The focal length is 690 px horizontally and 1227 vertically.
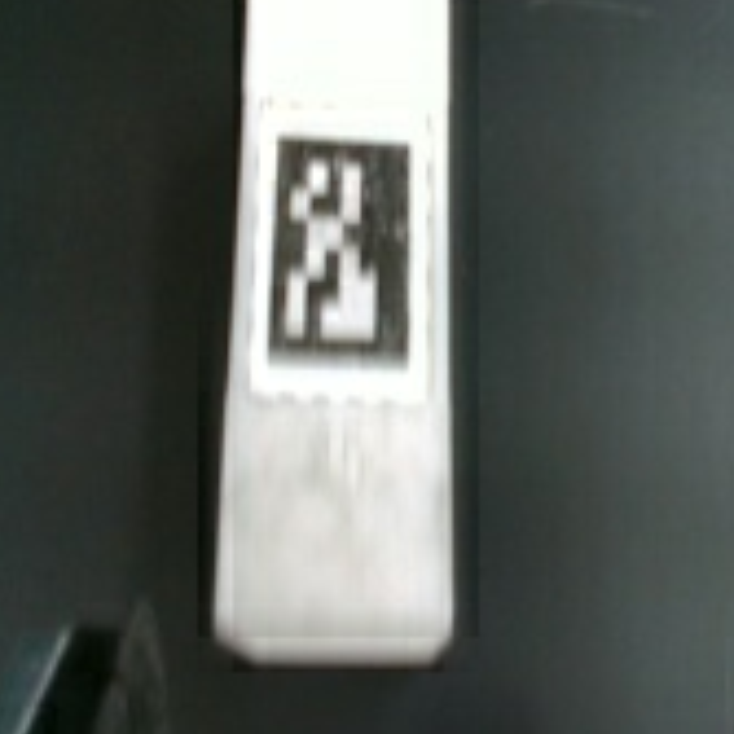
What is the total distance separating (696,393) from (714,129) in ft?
0.101

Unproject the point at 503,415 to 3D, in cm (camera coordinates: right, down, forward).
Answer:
(2.5, 0.5, 12.6)

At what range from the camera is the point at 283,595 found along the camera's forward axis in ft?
0.303

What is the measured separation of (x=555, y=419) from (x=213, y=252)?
0.066 m

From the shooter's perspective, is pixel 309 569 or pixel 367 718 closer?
pixel 309 569

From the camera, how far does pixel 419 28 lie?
0.340 ft

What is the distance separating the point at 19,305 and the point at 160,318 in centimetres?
2.5

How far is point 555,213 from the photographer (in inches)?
5.15

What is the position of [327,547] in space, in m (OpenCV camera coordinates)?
(-0.005, 0.013, 0.093)

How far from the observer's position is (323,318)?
98 millimetres

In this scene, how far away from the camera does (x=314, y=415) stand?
3.77 inches

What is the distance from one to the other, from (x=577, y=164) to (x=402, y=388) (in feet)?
0.185

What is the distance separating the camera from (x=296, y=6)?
0.105m

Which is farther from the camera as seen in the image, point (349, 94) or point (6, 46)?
point (6, 46)

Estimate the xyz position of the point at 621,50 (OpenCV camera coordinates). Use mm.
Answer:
(51, -36, 135)

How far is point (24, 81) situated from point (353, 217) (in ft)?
0.250

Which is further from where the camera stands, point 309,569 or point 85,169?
point 85,169

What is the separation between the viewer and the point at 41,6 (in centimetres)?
13.9

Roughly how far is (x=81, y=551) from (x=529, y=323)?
3.25 inches

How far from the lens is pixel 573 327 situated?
128mm

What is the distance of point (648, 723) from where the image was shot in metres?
0.118
